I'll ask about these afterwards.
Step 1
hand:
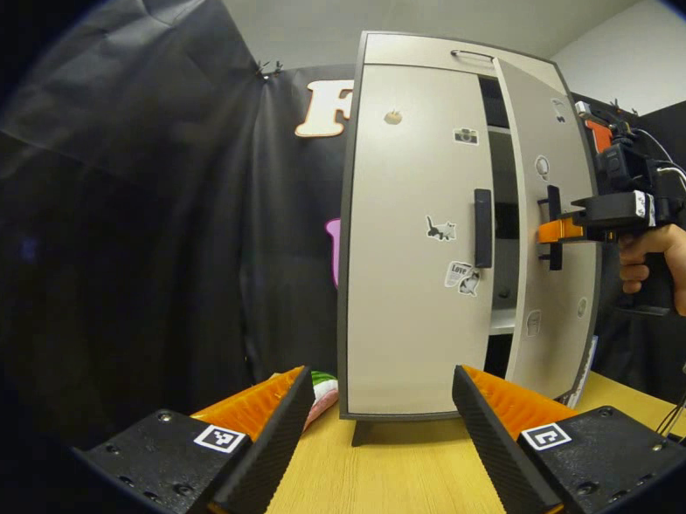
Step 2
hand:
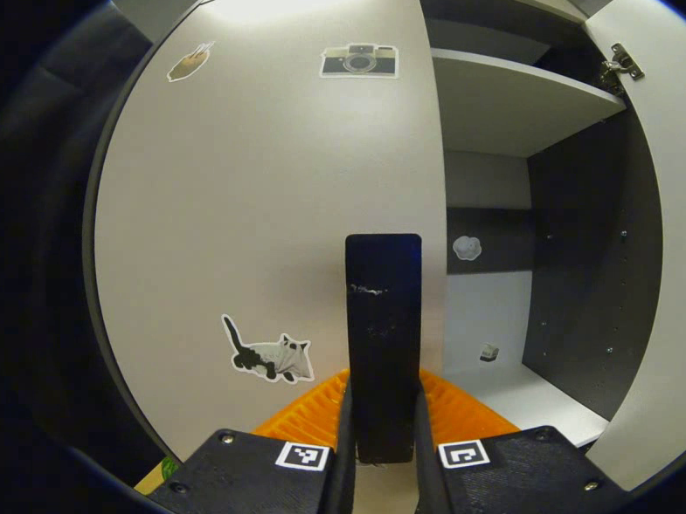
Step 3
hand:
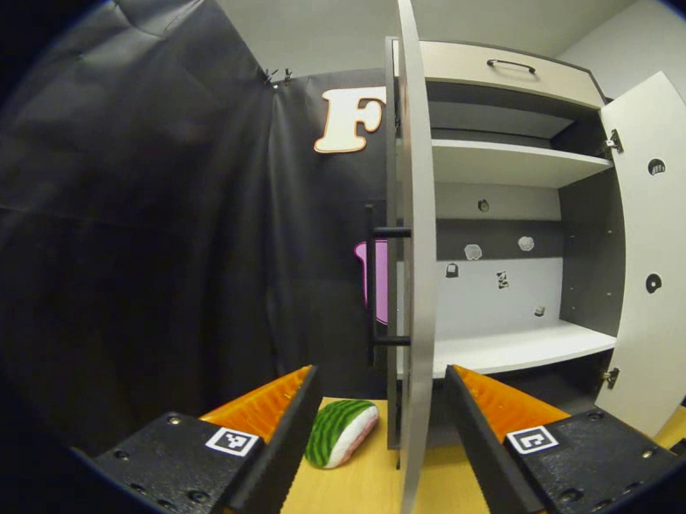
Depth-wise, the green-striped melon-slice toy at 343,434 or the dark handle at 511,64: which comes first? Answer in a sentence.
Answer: Comparing how far the green-striped melon-slice toy at 343,434 and the dark handle at 511,64 are from the camera, the nearer is the dark handle.
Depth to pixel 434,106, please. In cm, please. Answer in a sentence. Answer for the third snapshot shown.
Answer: The depth of pixel 434,106 is 52 cm.
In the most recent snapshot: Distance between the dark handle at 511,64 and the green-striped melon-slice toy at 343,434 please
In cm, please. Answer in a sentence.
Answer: A string stretched from the dark handle at 511,64 to the green-striped melon-slice toy at 343,434 would measure 101 cm.
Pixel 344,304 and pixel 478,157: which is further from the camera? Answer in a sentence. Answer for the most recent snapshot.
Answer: Checking pixel 344,304 against pixel 478,157, the farther from the camera turns out to be pixel 344,304.
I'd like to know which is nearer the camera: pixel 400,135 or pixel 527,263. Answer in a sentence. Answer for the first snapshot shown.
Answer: Looking at pixel 400,135 and pixel 527,263, the camera sits closer to pixel 527,263.
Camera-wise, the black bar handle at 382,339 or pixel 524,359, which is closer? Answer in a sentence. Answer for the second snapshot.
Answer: Comparing the black bar handle at 382,339 with pixel 524,359, the nearer to the camera is the black bar handle at 382,339.
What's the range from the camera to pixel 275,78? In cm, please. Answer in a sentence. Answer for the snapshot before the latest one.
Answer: The scene depth at pixel 275,78 is 14 cm.
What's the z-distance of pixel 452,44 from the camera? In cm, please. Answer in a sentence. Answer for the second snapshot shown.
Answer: The depth of pixel 452,44 is 28 cm.
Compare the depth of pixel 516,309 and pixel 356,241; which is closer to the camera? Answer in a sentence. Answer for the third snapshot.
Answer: Of pixel 516,309 and pixel 356,241, the lower depth value goes to pixel 516,309.
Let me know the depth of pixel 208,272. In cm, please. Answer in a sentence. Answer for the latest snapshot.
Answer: Pixel 208,272 has a depth from the camera of 59 cm.
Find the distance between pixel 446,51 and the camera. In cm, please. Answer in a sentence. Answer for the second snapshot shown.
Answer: From where the picture was taken, pixel 446,51 is about 16 cm away.
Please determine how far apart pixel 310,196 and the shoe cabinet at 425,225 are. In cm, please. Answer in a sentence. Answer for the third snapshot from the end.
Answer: Going straight from pixel 310,196 to the shoe cabinet at 425,225 covers 53 cm.
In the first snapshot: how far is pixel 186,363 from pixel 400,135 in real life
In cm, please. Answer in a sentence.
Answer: The straight-line distance between pixel 400,135 and pixel 186,363 is 76 cm.
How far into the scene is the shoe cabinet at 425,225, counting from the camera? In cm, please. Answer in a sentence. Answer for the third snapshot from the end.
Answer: The camera sees the shoe cabinet at 425,225 at a depth of 43 cm.
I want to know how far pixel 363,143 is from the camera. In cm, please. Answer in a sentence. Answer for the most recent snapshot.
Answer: From where the picture was taken, pixel 363,143 is about 82 cm away.
